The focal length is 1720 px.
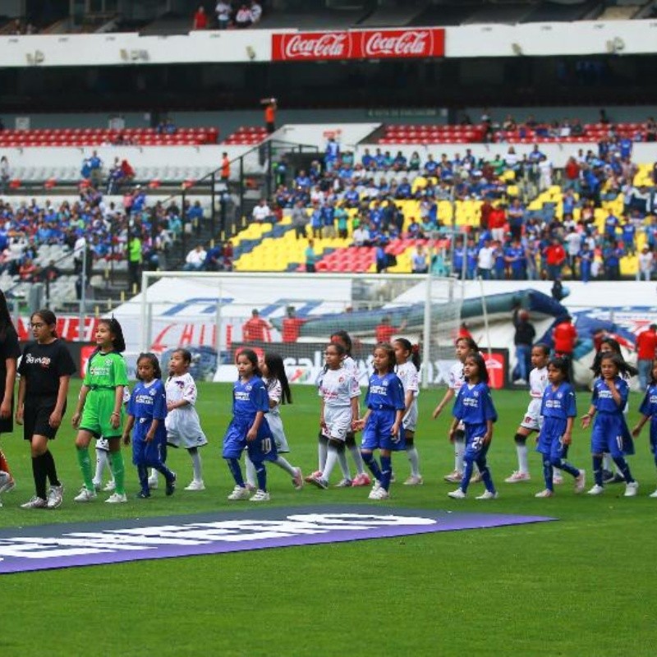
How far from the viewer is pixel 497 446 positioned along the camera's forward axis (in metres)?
25.1

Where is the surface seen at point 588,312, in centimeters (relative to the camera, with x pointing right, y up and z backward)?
(631, 39, -4175)

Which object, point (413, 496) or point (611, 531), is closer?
point (611, 531)

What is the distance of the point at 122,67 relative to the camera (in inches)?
2645

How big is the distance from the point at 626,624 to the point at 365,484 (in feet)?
29.9

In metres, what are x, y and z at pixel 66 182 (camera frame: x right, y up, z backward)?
(-9.36, 5.20, -61.38)

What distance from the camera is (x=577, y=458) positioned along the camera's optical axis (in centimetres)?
2325

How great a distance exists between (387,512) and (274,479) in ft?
13.6

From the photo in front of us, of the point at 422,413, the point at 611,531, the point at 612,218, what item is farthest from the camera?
the point at 612,218

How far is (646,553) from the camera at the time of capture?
13508mm

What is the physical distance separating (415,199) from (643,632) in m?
43.3

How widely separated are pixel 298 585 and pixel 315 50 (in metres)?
51.2

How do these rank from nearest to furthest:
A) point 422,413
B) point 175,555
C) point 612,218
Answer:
point 175,555 < point 422,413 < point 612,218

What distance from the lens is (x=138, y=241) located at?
162ft

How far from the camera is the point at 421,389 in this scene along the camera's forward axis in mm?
37188

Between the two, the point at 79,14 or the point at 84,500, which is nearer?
the point at 84,500

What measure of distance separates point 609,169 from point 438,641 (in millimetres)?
42997

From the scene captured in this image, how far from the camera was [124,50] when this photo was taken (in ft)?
210

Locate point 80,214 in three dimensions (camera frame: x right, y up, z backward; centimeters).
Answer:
(-800, 366, -5544)

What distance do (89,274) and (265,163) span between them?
416 inches

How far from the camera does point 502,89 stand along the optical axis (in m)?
61.7

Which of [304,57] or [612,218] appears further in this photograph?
[304,57]

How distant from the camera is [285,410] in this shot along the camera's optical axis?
3200 cm
